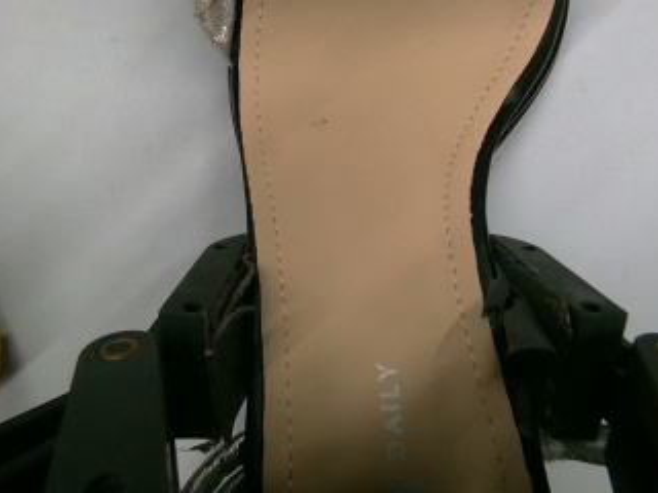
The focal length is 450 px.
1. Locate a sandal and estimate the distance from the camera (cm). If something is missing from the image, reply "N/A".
(371, 247), 8.5 cm
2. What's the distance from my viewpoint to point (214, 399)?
Around 7.2 cm.
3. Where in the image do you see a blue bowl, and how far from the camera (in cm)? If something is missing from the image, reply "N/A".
N/A
